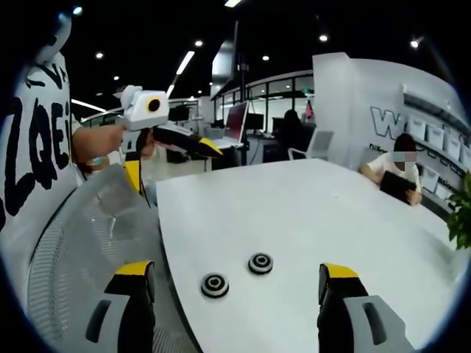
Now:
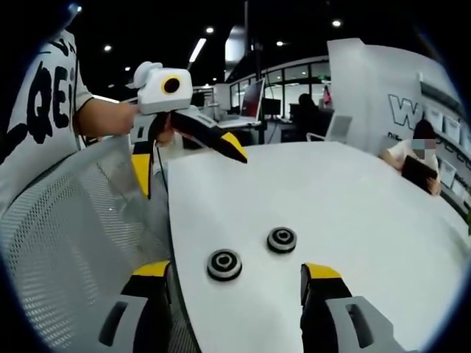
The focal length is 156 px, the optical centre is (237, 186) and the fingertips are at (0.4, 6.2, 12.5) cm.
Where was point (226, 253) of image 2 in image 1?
[216, 276]
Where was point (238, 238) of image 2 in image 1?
[223, 261]
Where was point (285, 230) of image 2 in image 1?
[263, 255]
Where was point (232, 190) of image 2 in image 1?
[217, 215]
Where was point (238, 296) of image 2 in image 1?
[229, 312]
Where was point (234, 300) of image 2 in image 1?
[225, 314]
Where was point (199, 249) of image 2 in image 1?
[193, 271]
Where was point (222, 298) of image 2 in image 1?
[216, 313]
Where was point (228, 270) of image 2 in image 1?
[218, 289]
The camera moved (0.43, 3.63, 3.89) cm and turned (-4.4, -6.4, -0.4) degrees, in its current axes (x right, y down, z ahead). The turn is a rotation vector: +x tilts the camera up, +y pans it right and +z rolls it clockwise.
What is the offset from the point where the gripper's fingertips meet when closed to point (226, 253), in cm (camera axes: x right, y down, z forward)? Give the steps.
In image 1: (216, 276)
Lens distortion: too large to triangulate
Depth by eye: about 18.4 cm
Right of the camera: about -1.4 cm
Down from the camera: about 8.4 cm
Offset = (right, down, depth) - fingertips = (-1.4, 8.4, 18.4) - (0.4, 6.2, 12.5) = (-1.8, 2.2, 5.9) cm
Between the fingers? no
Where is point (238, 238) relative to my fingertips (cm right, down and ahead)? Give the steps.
In image 1: (223, 261)
Lens distortion: small
Corrected for the turn = (223, 261) rotated by (4.4, 6.4, 0.4) degrees = (240, 246)
Parallax in y = 246 - 238 = 8 px, too small to triangulate
Depth by eye: about 23.0 cm
Right of the camera: about 0.1 cm
Down from the camera: about 7.9 cm
Offset = (right, down, depth) - fingertips = (0.1, 7.9, 23.0) - (0.4, 6.2, 12.5) = (-0.3, 1.7, 10.5) cm
Between the fingers? no
